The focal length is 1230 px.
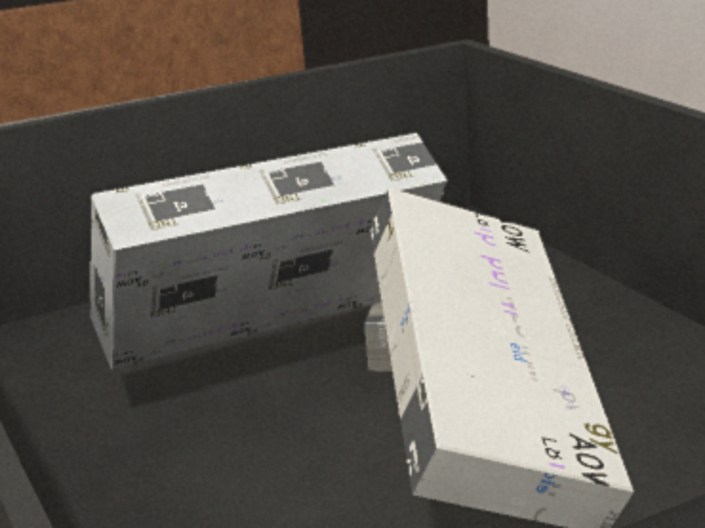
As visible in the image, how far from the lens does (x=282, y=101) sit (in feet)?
2.594

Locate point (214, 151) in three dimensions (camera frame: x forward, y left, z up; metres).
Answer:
(0.781, 0.087, 0.071)

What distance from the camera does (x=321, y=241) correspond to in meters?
0.600

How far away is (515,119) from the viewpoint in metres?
0.798

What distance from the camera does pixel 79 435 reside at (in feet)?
2.032

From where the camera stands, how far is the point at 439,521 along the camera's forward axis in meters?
0.522

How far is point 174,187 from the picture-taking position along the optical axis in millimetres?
571

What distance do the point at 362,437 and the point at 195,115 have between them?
0.880ft

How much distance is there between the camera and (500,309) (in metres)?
0.432

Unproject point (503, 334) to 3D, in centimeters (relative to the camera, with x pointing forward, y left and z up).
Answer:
(41.9, -5.2, -2.4)

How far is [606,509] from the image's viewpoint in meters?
0.374
